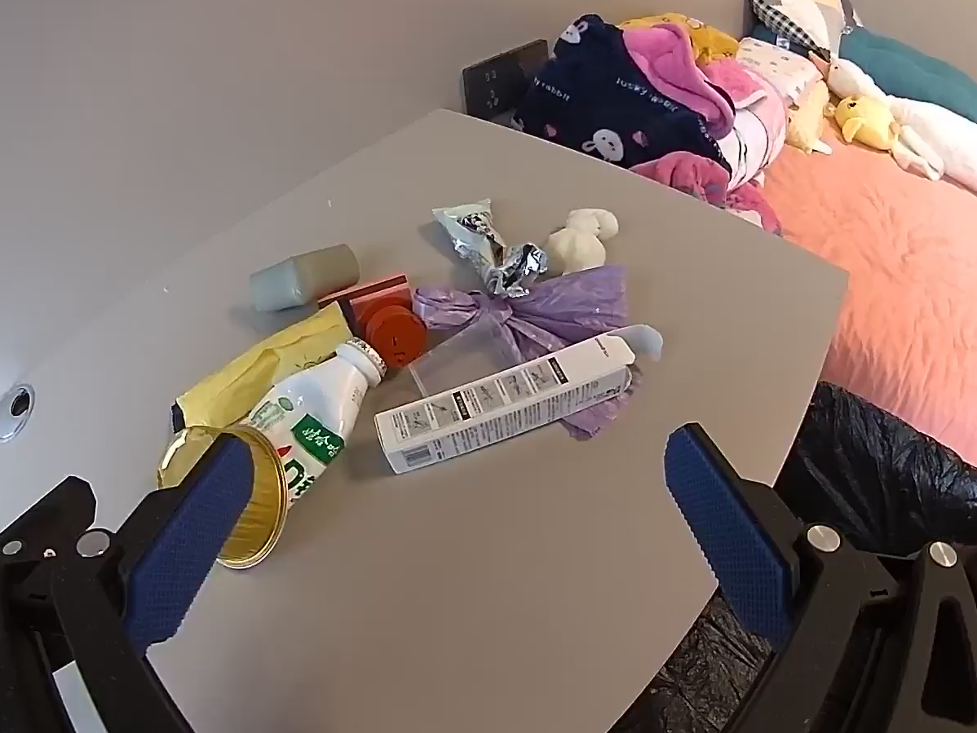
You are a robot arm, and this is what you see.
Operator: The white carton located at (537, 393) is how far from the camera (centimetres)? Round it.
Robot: 26
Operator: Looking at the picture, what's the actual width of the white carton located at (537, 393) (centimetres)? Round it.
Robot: 4
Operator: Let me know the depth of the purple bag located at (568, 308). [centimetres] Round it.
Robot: 31
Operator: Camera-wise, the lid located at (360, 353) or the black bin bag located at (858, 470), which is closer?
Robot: lid
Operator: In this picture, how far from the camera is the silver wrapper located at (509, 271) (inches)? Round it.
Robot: 13
